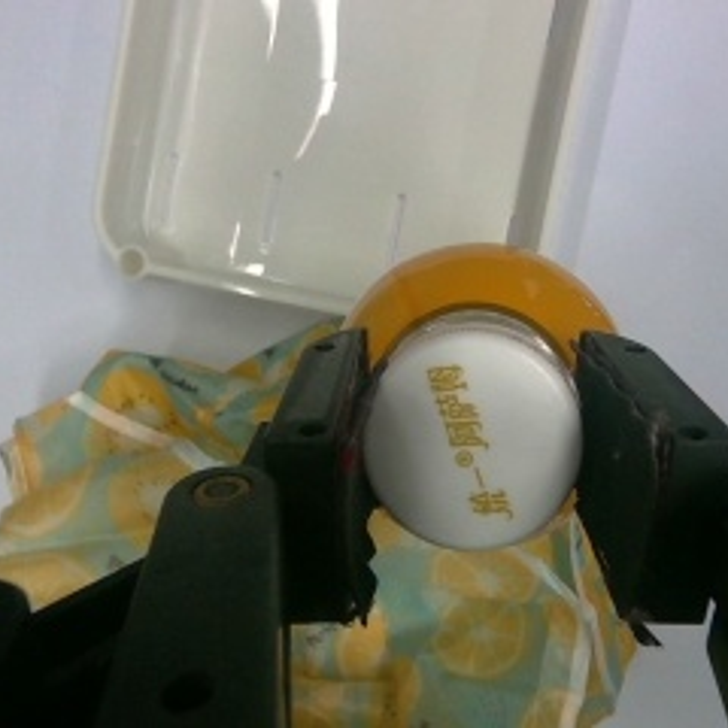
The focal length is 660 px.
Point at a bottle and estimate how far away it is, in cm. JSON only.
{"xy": [453, 492], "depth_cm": 9.6}
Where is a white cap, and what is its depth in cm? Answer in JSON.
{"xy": [471, 432], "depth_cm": 9.4}
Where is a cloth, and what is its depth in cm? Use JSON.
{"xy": [495, 644], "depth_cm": 30.1}
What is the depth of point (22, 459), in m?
0.289
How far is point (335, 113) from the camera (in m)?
0.322
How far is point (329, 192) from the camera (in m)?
0.326
